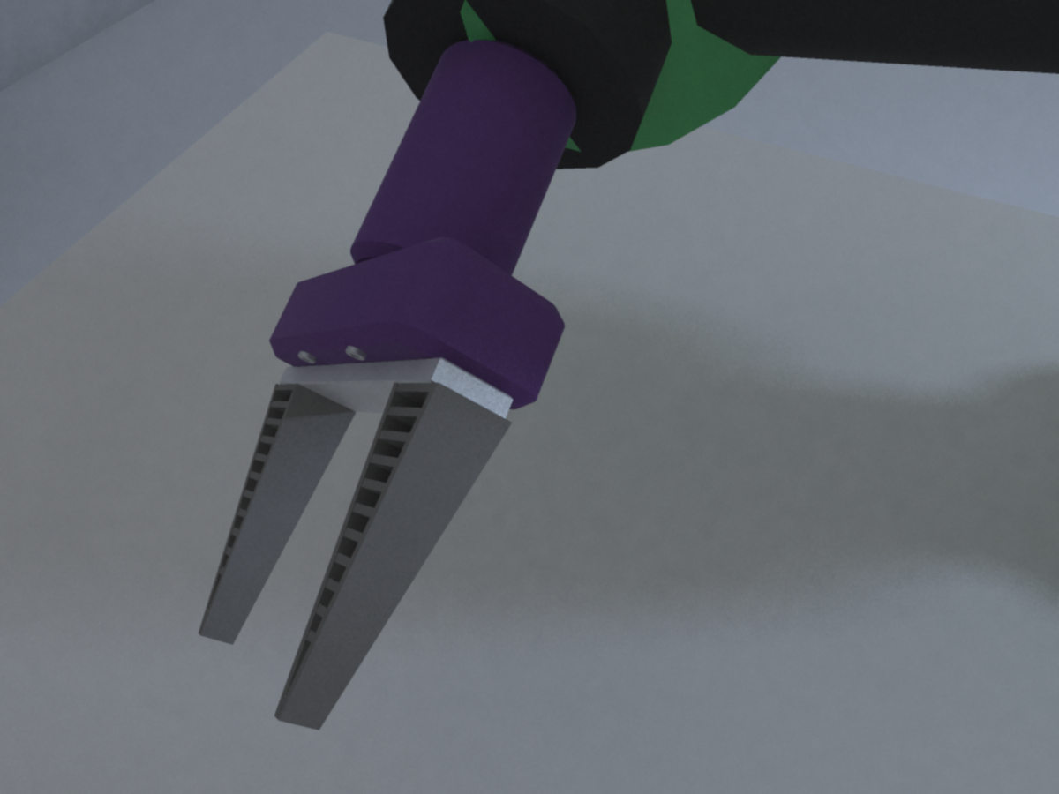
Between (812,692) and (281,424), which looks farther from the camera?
(812,692)

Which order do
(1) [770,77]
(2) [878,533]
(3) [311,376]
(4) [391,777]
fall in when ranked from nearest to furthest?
(3) [311,376], (4) [391,777], (2) [878,533], (1) [770,77]

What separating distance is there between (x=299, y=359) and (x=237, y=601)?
7.0 cm

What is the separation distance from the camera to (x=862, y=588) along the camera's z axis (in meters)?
0.339

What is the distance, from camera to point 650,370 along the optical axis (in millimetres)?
413

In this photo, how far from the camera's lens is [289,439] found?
0.233 meters

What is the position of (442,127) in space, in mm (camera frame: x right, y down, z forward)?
(-23, -71, 210)

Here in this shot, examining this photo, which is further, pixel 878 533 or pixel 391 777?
pixel 878 533

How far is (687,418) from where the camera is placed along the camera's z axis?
0.394 m

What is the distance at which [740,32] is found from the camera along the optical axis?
0.230 m

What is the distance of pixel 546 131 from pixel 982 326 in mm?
315

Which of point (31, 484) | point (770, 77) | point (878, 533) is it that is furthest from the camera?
point (770, 77)

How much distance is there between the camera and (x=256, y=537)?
22.8 cm

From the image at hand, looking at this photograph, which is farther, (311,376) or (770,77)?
(770,77)

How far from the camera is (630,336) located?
0.427m

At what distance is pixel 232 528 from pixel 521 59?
15.4cm

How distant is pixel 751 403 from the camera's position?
0.399 m

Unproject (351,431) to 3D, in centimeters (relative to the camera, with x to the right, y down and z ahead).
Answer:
(-8.7, 1.7, 39.3)

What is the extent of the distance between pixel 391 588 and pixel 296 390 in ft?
0.285

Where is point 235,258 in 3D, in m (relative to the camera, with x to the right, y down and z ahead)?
(-0.172, -0.081, 0.470)

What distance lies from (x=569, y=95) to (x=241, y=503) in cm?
15.1

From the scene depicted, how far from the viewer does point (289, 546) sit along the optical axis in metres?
0.357

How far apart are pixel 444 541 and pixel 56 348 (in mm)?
246
